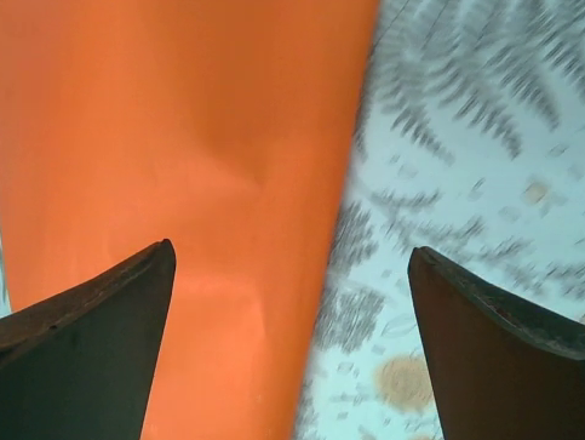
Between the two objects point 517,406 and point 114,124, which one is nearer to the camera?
point 517,406

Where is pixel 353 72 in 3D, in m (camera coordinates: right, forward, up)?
(0.030, 0.230, 0.072)

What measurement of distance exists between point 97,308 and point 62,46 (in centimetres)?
20.8

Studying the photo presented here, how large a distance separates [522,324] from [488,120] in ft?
0.519

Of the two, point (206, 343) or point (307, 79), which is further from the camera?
point (206, 343)

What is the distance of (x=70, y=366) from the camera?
0.276ft

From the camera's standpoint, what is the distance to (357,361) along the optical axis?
26.1 cm

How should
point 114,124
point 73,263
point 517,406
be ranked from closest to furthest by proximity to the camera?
point 517,406, point 114,124, point 73,263

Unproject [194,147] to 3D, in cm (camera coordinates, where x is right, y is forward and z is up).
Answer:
(-4.8, 23.4, 3.6)

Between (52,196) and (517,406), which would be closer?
(517,406)

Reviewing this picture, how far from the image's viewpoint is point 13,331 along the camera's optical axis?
0.080 m

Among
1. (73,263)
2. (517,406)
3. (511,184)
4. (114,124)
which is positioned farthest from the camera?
(73,263)

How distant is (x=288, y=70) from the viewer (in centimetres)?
22.7

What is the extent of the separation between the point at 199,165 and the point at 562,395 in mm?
196

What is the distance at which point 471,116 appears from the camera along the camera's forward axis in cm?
22.3

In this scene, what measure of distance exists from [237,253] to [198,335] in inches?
2.06

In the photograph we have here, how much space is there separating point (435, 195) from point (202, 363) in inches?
5.97

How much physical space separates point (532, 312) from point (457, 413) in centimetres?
3.2

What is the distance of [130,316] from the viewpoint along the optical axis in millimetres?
112

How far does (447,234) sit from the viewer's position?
235mm

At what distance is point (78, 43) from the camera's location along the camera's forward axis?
24.2 cm

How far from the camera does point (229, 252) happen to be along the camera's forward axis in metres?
0.245

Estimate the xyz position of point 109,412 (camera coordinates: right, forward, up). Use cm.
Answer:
(-3.8, 10.2, -4.0)
